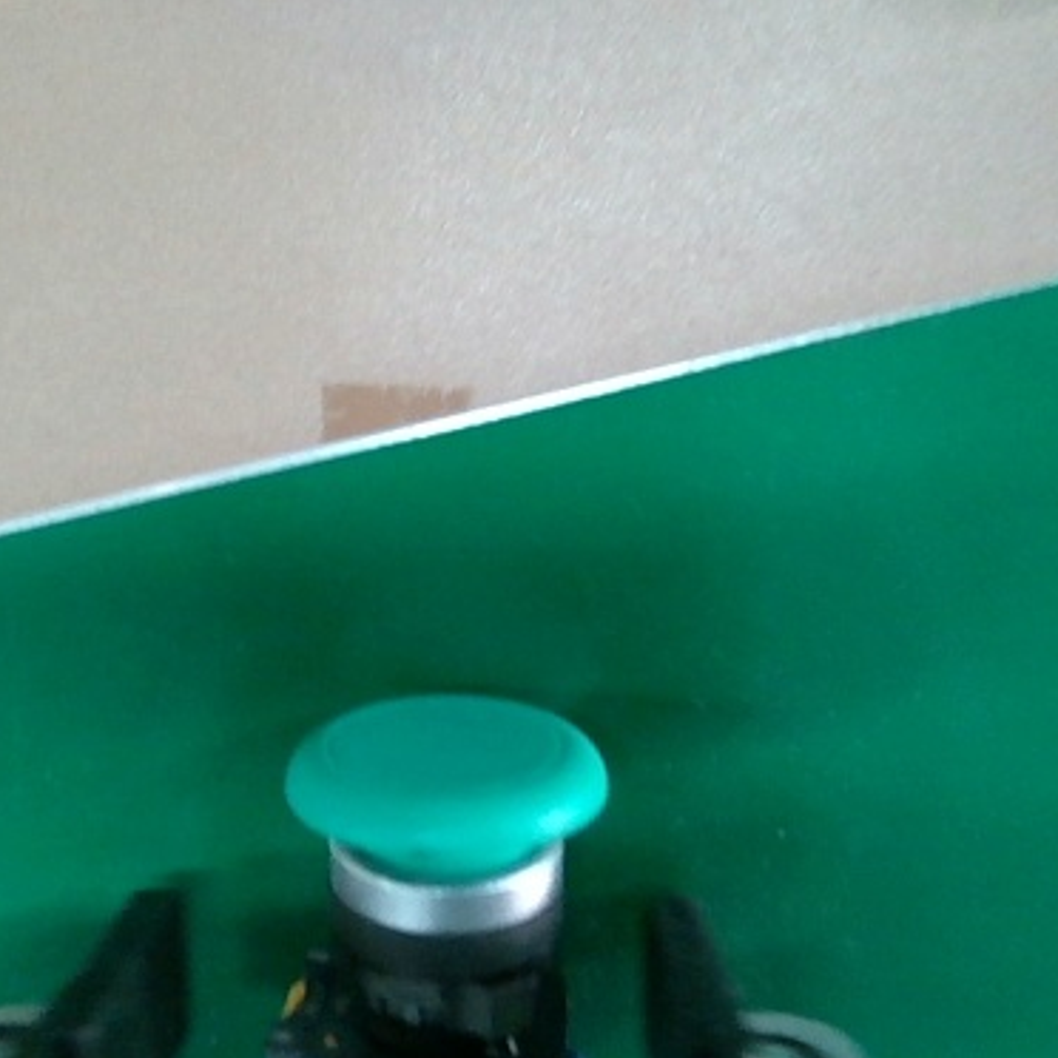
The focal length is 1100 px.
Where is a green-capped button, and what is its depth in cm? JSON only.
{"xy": [450, 786], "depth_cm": 12.6}
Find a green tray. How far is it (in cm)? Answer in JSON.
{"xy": [971, 629], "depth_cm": 14.3}
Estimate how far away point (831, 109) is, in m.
0.202
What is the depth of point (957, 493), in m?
0.141
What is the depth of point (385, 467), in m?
0.145
